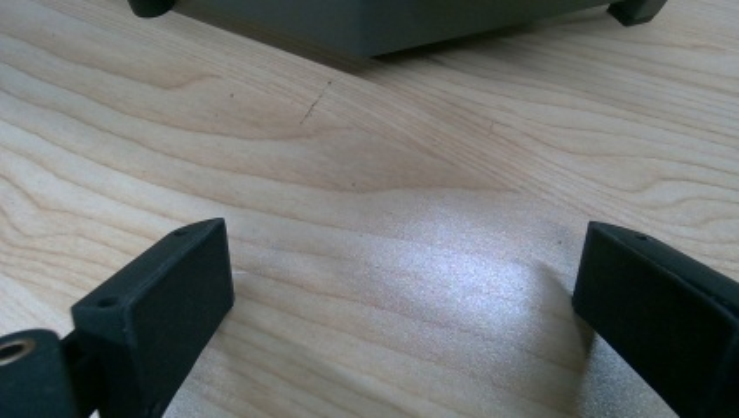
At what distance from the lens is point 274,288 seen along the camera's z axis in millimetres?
100

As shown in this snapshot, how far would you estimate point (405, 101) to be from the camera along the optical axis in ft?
0.429

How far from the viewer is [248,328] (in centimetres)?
9.5

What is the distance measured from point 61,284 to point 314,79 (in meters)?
0.098

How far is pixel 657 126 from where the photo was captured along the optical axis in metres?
0.126

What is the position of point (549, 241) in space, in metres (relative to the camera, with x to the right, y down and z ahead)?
(0.051, 0.009, 0.107)

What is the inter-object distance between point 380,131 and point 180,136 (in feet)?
0.215

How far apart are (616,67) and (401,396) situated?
5.41 inches

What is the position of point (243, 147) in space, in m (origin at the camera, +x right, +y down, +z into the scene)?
(-0.040, -0.020, 0.122)

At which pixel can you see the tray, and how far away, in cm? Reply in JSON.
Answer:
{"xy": [384, 21], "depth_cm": 10.8}

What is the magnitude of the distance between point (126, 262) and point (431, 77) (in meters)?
0.113

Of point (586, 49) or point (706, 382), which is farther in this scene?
point (586, 49)

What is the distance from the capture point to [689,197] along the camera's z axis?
0.373 feet

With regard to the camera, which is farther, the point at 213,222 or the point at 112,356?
the point at 213,222

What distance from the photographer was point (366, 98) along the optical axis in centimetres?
13.2

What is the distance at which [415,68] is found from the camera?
0.138m

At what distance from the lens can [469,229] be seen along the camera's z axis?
0.356 feet

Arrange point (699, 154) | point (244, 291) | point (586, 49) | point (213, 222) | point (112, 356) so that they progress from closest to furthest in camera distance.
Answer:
point (112, 356) → point (213, 222) → point (244, 291) → point (699, 154) → point (586, 49)
